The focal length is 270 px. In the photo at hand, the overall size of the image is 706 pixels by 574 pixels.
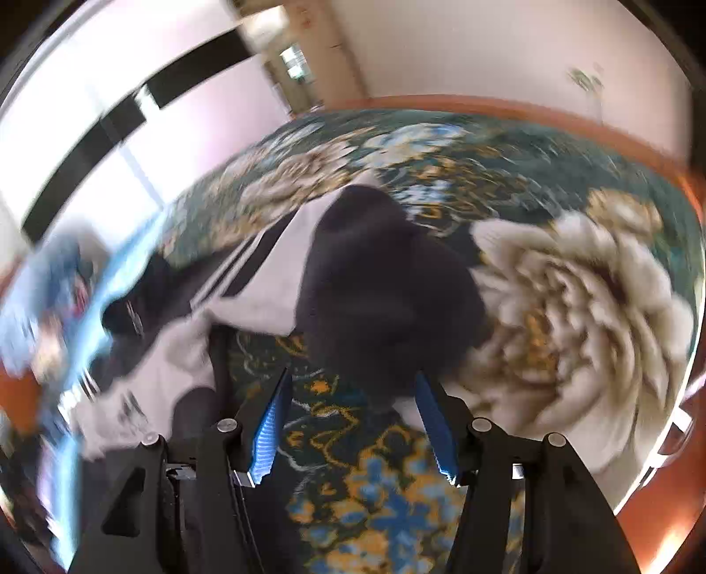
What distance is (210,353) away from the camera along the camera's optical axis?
0.746 feet

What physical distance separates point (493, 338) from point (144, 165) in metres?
2.01

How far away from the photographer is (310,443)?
6.31 inches

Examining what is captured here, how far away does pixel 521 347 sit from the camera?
145 millimetres

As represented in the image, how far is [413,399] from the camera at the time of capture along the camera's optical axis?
15.5 centimetres

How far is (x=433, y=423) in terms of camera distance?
86mm

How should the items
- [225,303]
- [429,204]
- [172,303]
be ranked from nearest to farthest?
[225,303] < [429,204] < [172,303]

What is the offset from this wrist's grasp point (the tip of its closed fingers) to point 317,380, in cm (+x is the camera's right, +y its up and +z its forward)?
(-2.6, -1.8, 5.9)

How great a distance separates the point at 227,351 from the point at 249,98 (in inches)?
72.76

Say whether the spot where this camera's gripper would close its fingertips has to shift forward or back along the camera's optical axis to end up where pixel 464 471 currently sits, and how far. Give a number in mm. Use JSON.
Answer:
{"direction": "back", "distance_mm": 69}

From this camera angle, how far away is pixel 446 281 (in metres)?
0.15

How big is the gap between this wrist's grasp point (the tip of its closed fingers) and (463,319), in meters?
0.07

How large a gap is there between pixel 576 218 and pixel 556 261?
2.60 inches

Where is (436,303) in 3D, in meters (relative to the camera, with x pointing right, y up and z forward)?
(0.046, 0.000, 0.144)

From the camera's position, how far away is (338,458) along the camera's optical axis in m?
0.15

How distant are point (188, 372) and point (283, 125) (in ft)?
4.90

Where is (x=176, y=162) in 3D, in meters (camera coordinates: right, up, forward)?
(-1.152, 0.921, 1.318)

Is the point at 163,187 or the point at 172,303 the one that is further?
the point at 163,187

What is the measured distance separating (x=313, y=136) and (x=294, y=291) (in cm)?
69.8

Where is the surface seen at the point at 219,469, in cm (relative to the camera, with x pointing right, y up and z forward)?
(-3.4, -4.2, 5.4)

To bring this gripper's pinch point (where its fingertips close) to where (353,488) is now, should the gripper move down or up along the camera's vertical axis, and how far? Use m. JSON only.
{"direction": "down", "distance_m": 0.073}

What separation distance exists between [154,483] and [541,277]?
23.6cm

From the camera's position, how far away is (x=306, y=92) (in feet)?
7.94

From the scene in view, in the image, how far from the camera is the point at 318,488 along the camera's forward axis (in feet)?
0.46

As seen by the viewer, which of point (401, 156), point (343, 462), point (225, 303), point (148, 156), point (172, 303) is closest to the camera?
point (343, 462)

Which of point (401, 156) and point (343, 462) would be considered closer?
point (343, 462)

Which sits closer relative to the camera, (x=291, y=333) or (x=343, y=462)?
(x=343, y=462)
